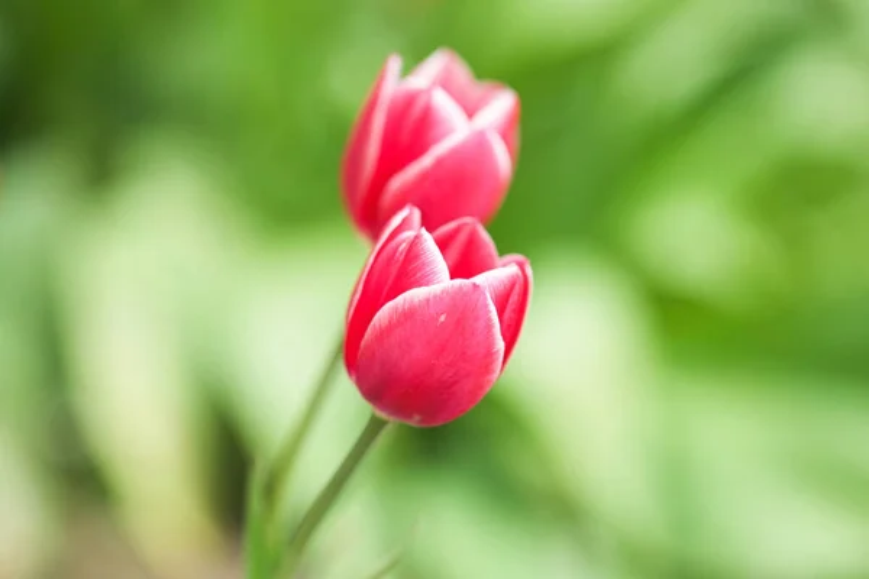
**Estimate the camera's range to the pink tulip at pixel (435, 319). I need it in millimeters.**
461 mm

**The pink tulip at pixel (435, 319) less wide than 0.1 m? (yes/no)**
Yes

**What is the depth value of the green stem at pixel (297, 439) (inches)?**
19.5 in

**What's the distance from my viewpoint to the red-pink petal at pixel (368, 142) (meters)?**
0.520 m

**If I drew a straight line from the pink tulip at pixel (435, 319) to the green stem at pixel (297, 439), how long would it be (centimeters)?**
6.3 cm

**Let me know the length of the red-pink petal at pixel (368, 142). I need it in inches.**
2.0 in

